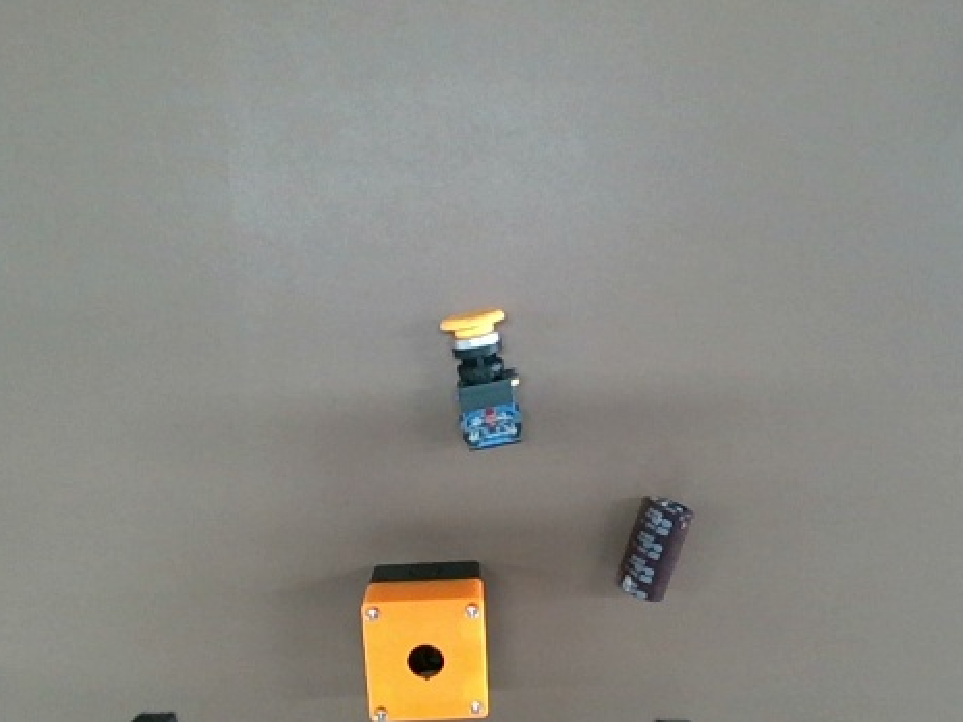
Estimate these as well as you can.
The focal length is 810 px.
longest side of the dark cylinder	65 mm
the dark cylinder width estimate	33 mm
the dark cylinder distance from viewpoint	505 mm
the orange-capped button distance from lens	476 mm
